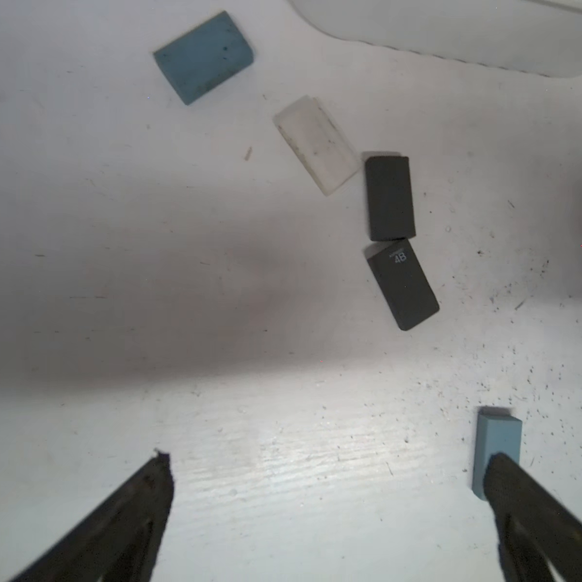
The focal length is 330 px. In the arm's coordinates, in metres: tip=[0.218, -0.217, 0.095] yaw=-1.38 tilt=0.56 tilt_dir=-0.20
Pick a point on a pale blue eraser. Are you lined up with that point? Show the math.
Pale blue eraser: at (498, 433)
Spot straight below the gripper: (288, 391)
Gap right in the picture ≈ 0.123 m
Gap up in the picture ≈ -0.028 m
Picture right, in the arm's axes = (cos(yaw), sin(yaw)) = (cos(-1.38), sin(-1.38)) = (0.190, -0.982)
Picture up, in the arm's axes = (-sin(yaw), cos(yaw)) = (0.982, 0.190)
Move = gap right × picture right + gap up × picture up = 0.123 × (0.190, -0.982) + (-0.028) × (0.982, 0.190) = (-0.004, -0.126) m
Target = tip + move = (0.218, -0.217) + (-0.004, -0.126) = (0.214, -0.343) m
Distance to move = √((-0.004)² + (-0.126)²) = 0.126 m
Lined up (within 0.02 m)? 0.126 ≥ 0.02, so no
